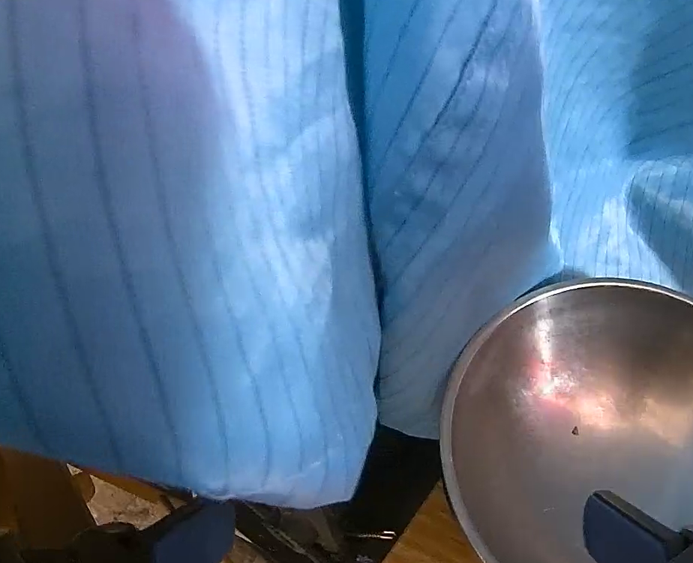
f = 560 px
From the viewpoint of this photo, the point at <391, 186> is 9.9cm away.
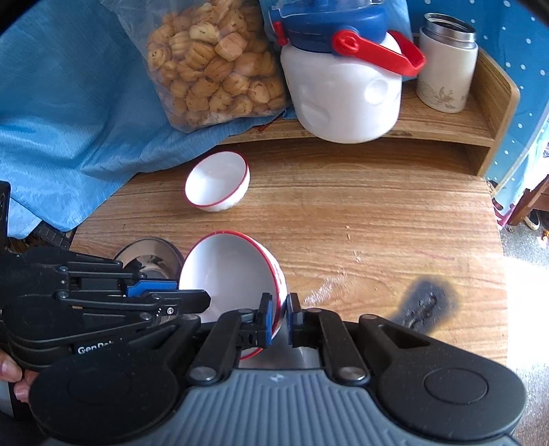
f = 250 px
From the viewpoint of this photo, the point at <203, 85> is 22.5cm away.
